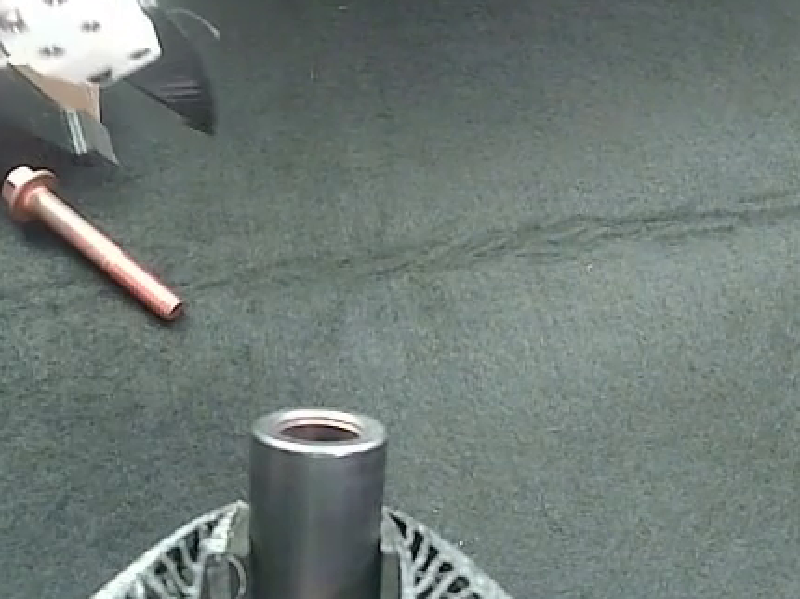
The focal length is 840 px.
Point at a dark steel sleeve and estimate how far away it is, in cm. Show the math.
Location: (322, 545)
Endpoints: (250, 546), (378, 552)
Apparent span = √((378 − 250)² + (552 − 546)²) = 128 px
Physical span ≈ 1.8 cm
Distance = focal length × physical span ÷ apparent span = 840 × 1.8 ÷ 128 = 11.8 cm
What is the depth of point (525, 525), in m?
0.27
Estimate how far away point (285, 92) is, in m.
0.36
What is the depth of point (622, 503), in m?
0.27
